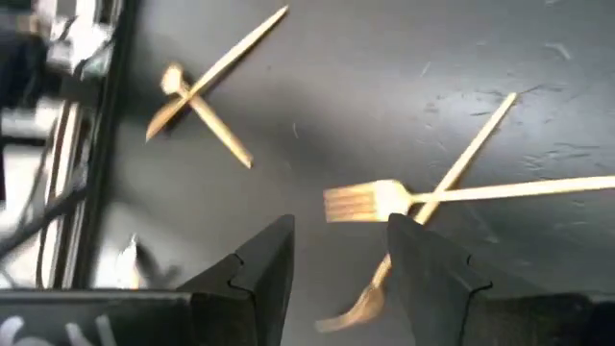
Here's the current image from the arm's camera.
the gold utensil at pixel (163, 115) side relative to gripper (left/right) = left
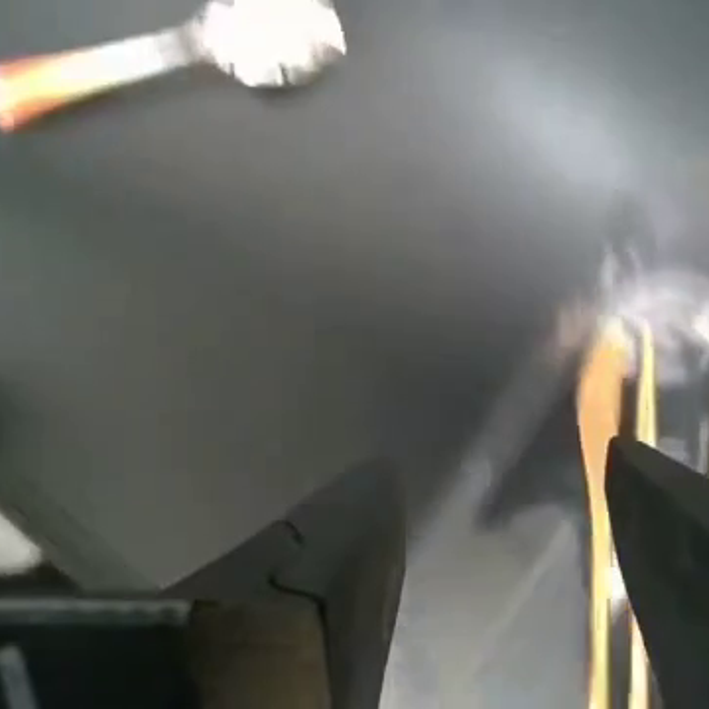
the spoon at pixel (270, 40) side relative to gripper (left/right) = left
